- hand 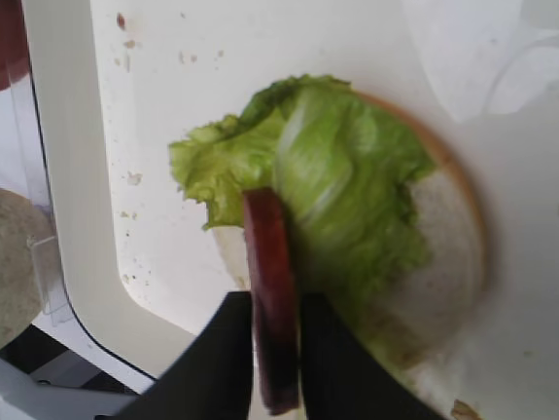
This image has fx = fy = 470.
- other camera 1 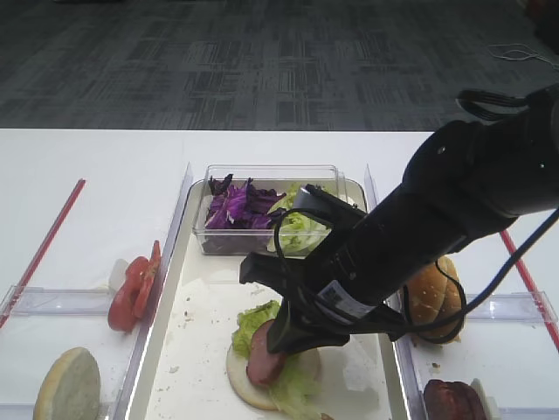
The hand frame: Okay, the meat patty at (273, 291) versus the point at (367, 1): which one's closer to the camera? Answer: The meat patty at (273, 291) is closer.
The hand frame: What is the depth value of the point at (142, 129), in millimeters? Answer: Approximately 196 millimetres.
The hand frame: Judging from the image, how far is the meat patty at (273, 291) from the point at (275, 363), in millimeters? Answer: Estimated: 16 millimetres.
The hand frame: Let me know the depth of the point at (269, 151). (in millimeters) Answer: The camera is 131 millimetres from the point at (269, 151).
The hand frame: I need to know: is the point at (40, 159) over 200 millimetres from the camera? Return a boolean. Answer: True
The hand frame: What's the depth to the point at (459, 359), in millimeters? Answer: Around 151 millimetres.
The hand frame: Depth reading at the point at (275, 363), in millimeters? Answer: The depth is 104 millimetres.
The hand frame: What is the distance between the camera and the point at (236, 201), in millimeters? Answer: Close to 148 millimetres.
